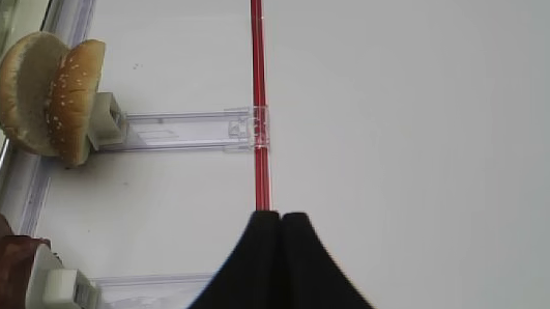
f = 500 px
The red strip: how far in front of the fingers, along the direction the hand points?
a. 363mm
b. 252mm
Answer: a. 363mm
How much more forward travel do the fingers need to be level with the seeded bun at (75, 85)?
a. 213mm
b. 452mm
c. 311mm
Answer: a. 213mm
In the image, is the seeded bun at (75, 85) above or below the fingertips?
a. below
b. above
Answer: b. above
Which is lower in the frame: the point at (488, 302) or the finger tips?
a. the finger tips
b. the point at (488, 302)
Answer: b. the point at (488, 302)
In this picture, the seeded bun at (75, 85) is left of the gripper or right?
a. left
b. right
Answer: a. left
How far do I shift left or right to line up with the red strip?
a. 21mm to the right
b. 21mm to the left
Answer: b. 21mm to the left
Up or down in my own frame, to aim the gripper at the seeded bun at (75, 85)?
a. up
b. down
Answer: b. down
